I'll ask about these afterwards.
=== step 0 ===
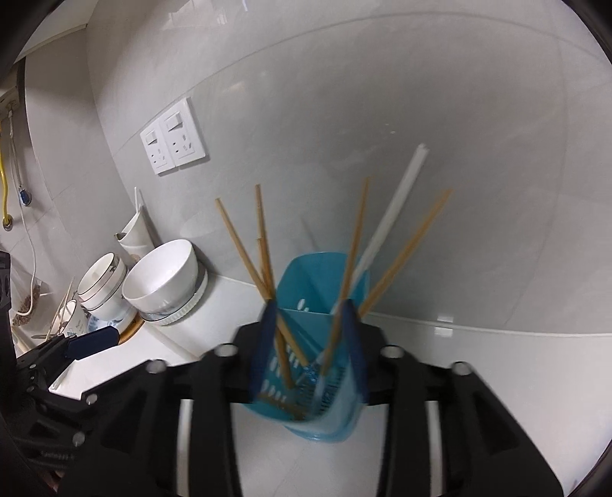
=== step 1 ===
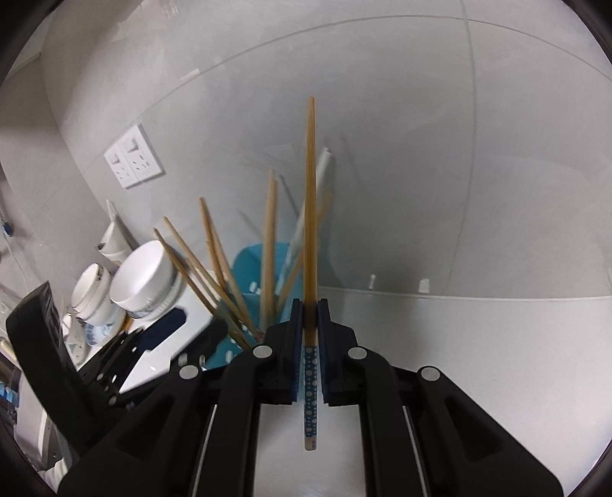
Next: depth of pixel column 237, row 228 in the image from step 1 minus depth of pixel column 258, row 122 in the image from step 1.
approx. 0.133 meters
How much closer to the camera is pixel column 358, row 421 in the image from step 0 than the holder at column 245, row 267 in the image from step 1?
0.086 meters
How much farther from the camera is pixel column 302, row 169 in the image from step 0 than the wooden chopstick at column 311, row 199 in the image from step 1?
0.089 meters
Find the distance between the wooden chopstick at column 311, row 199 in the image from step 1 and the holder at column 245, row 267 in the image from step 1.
approx. 0.181 meters
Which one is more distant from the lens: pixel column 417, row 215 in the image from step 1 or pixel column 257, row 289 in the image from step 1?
pixel column 257, row 289 in the image from step 1
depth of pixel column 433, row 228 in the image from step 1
approx. 0.228 meters
